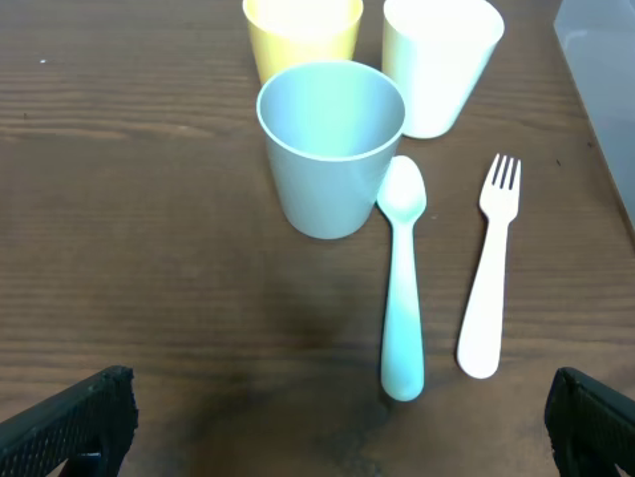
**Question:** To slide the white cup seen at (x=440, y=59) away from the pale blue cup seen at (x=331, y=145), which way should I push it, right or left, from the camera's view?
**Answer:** right

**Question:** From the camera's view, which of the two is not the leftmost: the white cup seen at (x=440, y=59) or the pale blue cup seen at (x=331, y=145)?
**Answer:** the white cup

